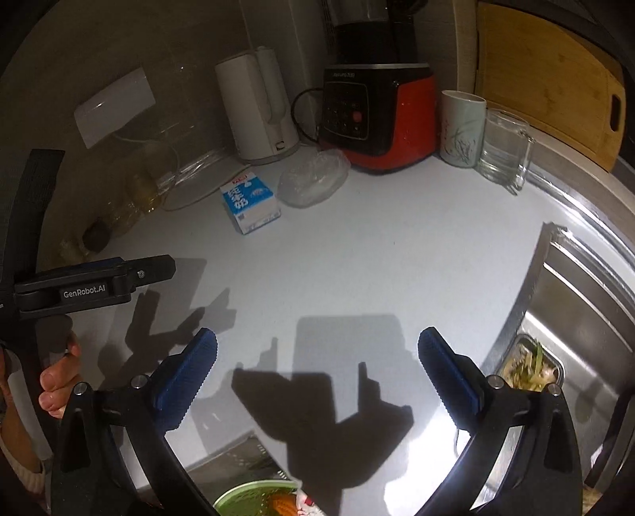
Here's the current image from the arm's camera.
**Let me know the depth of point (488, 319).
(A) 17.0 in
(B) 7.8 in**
B

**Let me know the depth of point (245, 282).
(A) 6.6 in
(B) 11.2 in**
B

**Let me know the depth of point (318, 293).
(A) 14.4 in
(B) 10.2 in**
B

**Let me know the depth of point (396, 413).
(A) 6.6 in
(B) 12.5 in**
A

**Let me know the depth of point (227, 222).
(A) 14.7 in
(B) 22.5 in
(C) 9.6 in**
A

